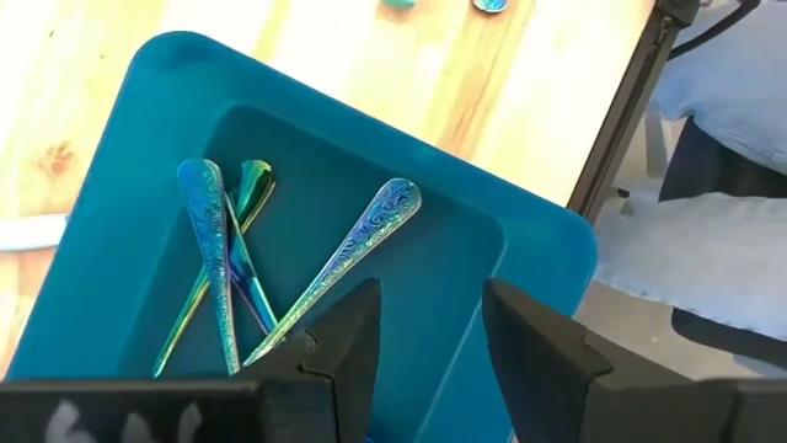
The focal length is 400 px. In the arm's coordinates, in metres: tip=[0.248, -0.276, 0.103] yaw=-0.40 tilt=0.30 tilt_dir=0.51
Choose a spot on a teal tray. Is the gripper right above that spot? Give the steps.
Teal tray: at (135, 123)
Where the gripper would land: (382, 242)
Error right in the picture ≈ -0.094 m
Error up in the picture ≈ 0.051 m
Picture right, in the arm's axes = (cos(yaw), sin(yaw)) = (cos(-0.40), sin(-0.40)) = (0.921, -0.389)
Picture up, in the arm's axes = (-sin(yaw), cos(yaw)) = (0.389, 0.921)
Move = error right × picture right + error up × picture up = -0.094 × (0.921, -0.389) + 0.051 × (0.389, 0.921) = (-0.067, 0.084) m
New position = tip + move = (0.248, -0.276) + (-0.067, 0.084) = (0.181, -0.192) m
Distance to move = √((-0.067)² + 0.084²) = 0.107 m
Lined up (within 0.02 m)? 0.107 ≥ 0.02, so no
